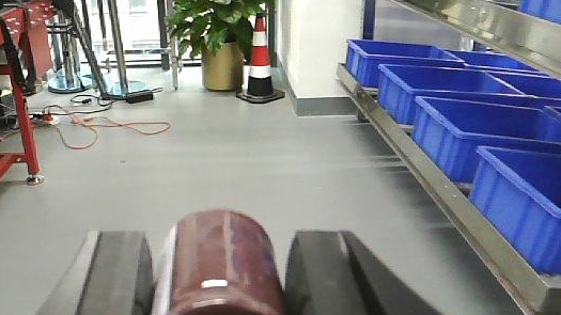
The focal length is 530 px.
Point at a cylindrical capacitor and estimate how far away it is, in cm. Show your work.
Position in the image: (224, 303)
Edges: (153, 304), (284, 304)
Span in the image = 284 - 153 = 131 px
True span ≈ 2.3 cm
Distance = focal length × true span / span in the image = 530 × 2.3 / 131 = 9.3 cm
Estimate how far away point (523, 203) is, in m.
1.25
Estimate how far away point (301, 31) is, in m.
2.79
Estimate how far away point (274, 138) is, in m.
2.68
